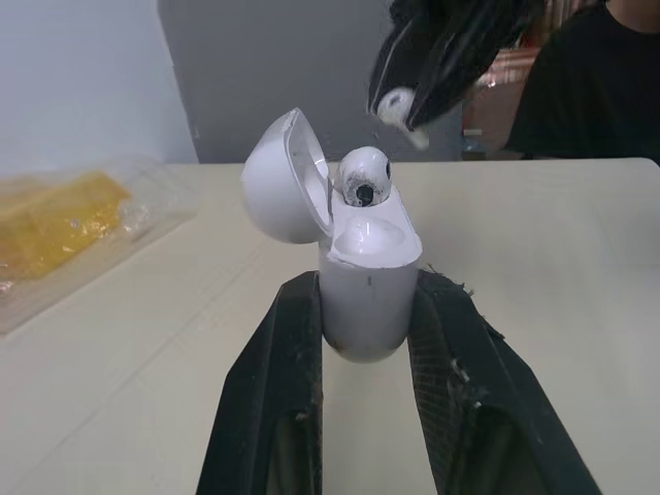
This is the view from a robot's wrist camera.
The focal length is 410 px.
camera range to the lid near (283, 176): 0.07 m.
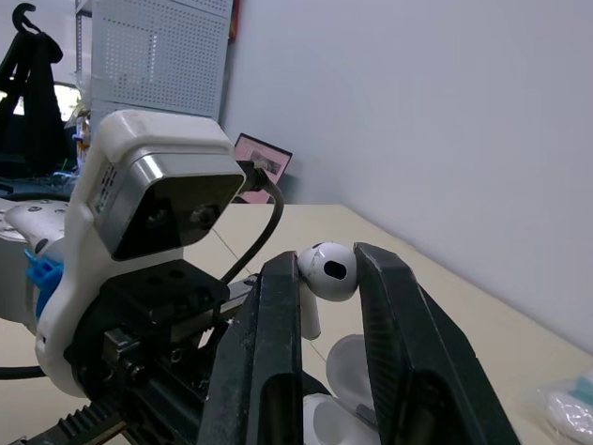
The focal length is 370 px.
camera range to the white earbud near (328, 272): 0.10 m.
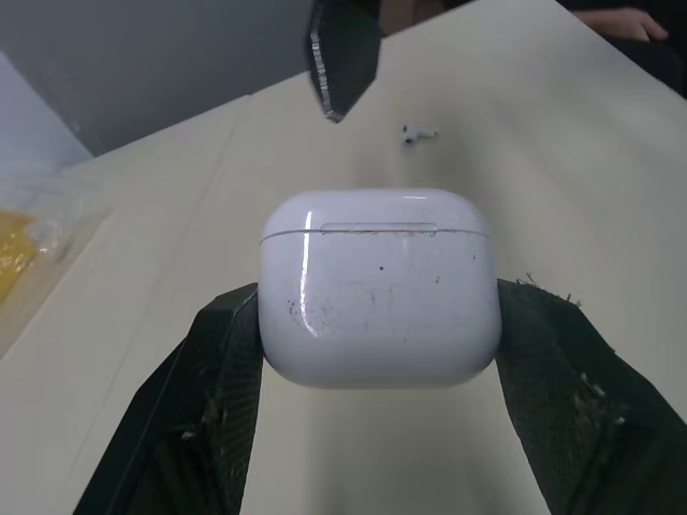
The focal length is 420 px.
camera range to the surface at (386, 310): 0.08 m.
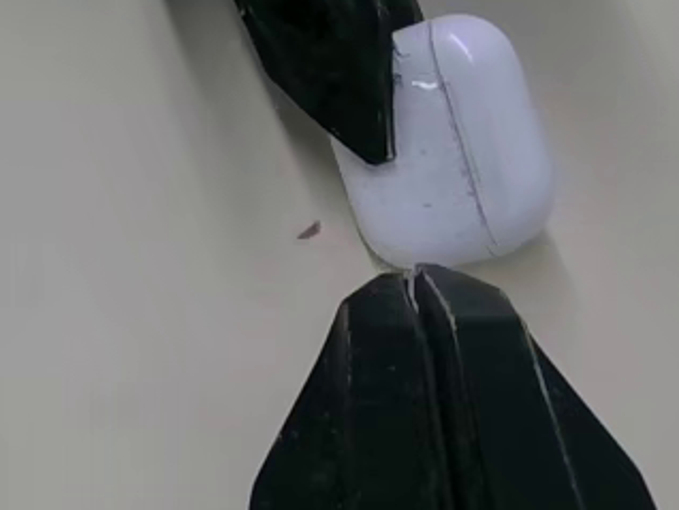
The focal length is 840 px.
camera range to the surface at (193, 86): 0.20 m.
